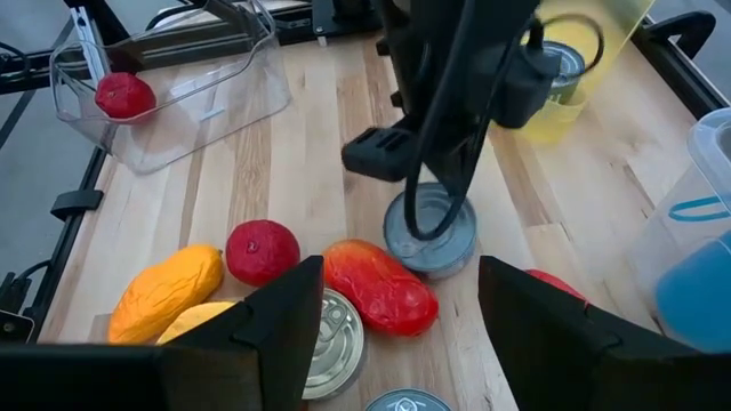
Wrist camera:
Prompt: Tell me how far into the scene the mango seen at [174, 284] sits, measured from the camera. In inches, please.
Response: The depth of the mango seen at [174, 284] is 13.1 inches.

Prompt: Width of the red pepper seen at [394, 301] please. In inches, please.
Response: In reality, the red pepper seen at [394, 301] is 2.0 inches wide.

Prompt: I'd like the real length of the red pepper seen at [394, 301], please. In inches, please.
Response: The longest visible dimension of the red pepper seen at [394, 301] is 4.2 inches.

